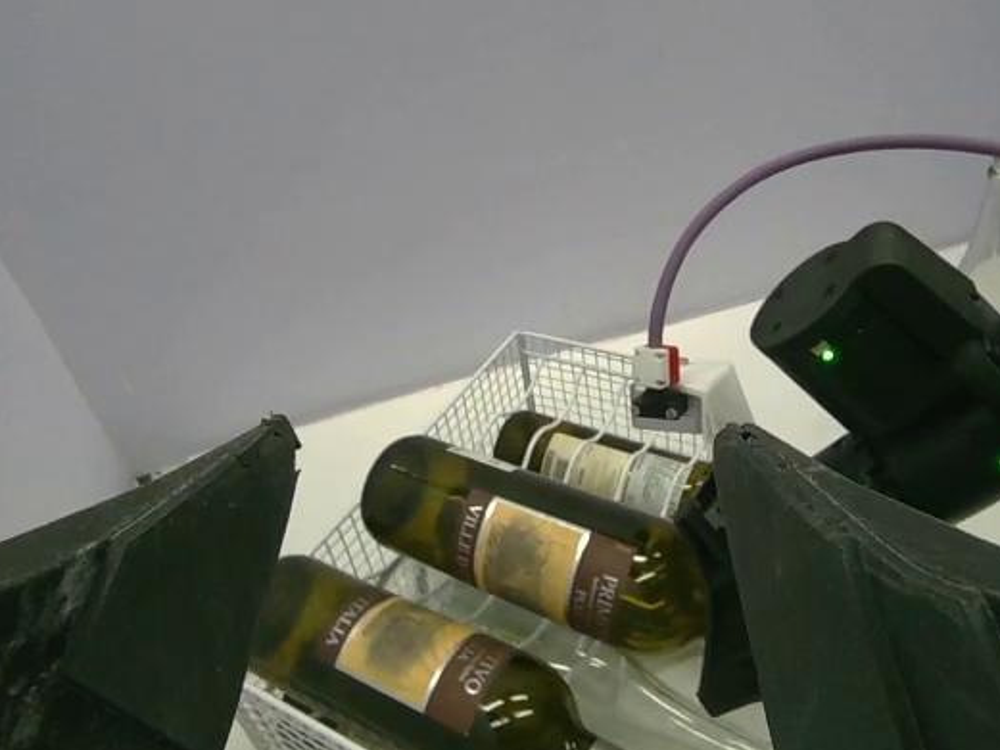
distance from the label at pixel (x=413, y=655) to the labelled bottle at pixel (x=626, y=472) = 10.9 in.
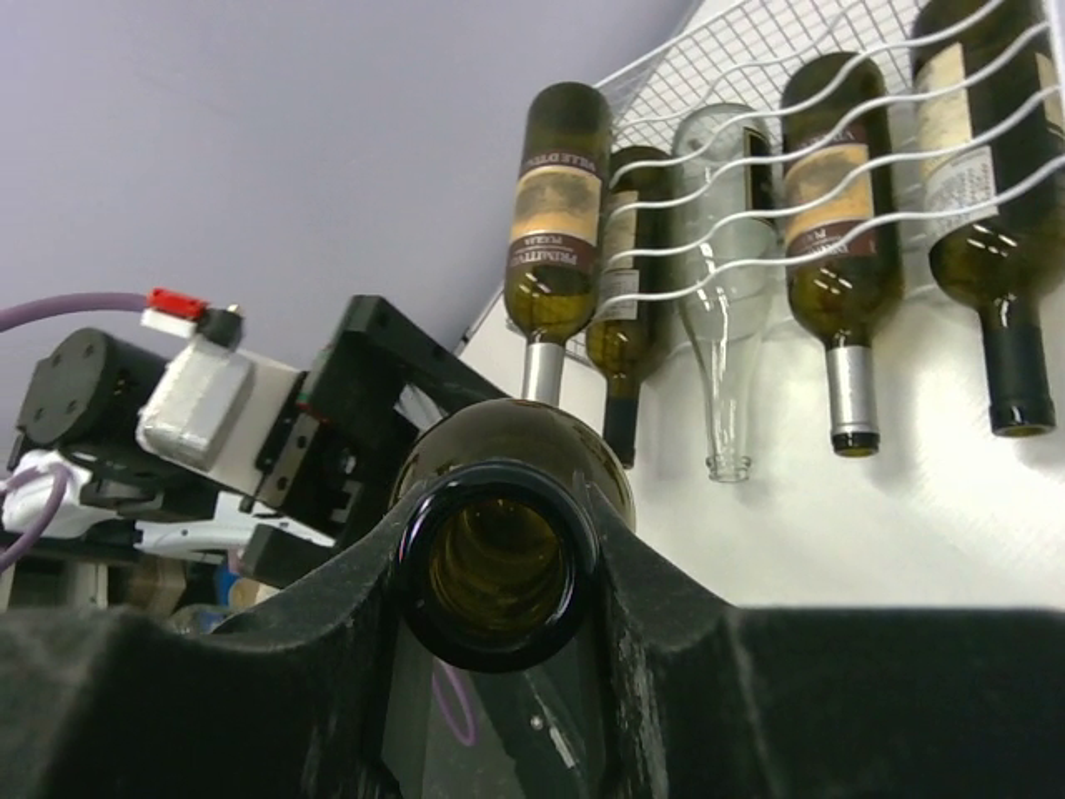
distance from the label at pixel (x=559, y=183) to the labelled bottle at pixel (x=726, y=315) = 6.3 in.
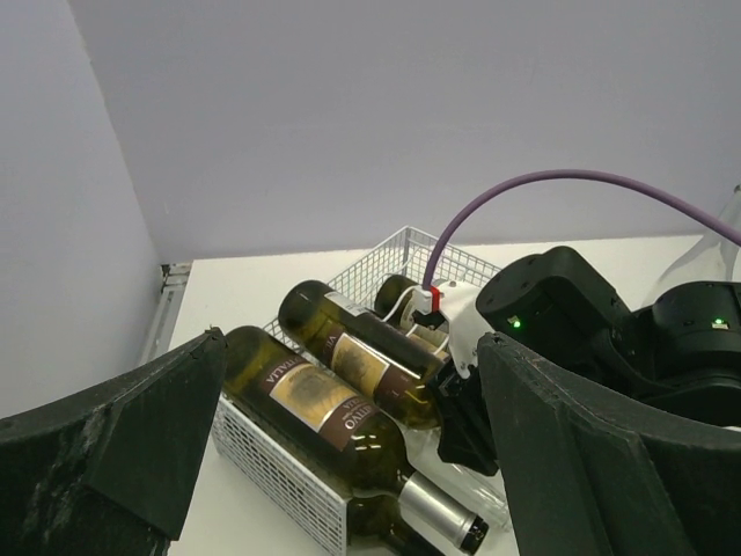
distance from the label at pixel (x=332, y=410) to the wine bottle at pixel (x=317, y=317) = 5.0 in.
